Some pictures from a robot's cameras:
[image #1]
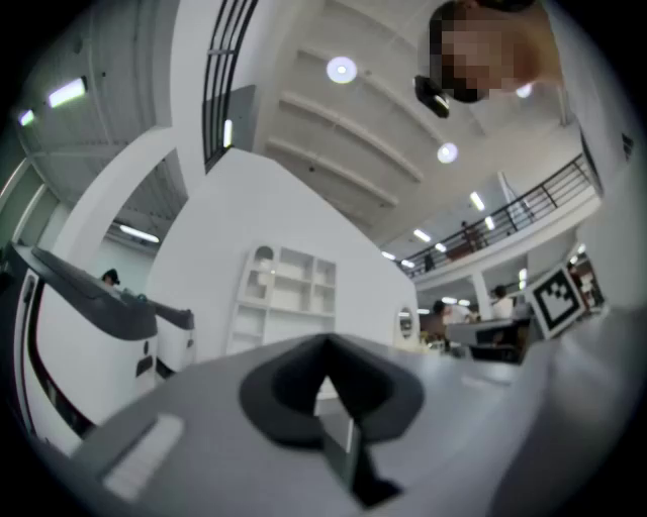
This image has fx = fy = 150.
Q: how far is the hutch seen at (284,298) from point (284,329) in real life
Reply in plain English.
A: A straight line from point (284,329) to the hutch seen at (284,298) would be 0.33 meters long.
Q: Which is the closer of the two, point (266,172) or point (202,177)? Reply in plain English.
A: Between point (266,172) and point (202,177), the lens is nearest to point (202,177).
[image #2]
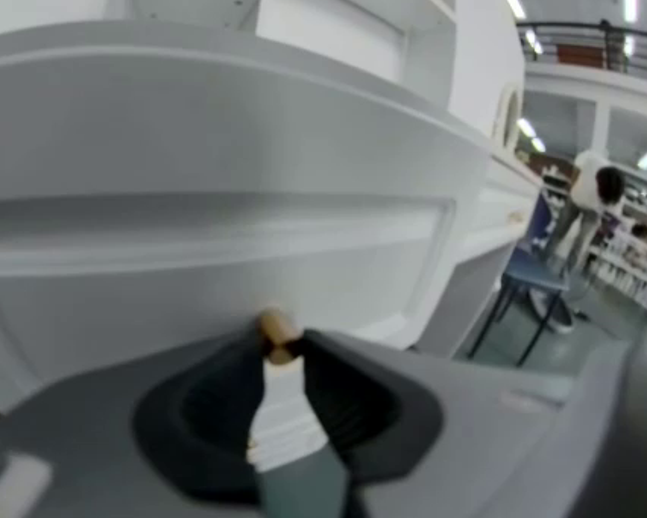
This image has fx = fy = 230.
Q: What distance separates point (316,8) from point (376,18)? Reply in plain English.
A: A straight line from point (316,8) to point (376,18) would be 0.27 meters long.
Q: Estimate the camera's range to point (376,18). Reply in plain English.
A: Looking through the camera, point (376,18) is about 0.58 meters away.
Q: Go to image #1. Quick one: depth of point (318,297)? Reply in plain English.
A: Point (318,297) appears at a camera distance of 1.78 meters.
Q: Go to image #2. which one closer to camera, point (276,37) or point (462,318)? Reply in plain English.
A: Looking at point (276,37) and point (462,318), the camera sits closer to point (276,37).
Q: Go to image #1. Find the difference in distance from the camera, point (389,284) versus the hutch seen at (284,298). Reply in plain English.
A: The extra depth of point (389,284) over the hutch seen at (284,298) is 0.85 meters.
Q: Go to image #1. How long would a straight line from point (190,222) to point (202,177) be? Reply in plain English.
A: A string stretched from point (190,222) to point (202,177) would measure 0.74 meters.
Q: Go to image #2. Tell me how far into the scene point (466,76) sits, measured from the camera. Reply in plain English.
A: Seen from the camera, point (466,76) lies at a depth of 0.73 meters.
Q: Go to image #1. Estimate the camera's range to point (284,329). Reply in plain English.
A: In camera coordinates, point (284,329) has a depth of 1.46 meters.
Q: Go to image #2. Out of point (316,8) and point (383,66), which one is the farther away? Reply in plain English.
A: Between point (316,8) and point (383,66), the greater distance from the camera belongs to point (383,66).
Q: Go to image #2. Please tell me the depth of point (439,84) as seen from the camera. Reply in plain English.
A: As far as I can tell, point (439,84) is 0.65 meters from the camera.
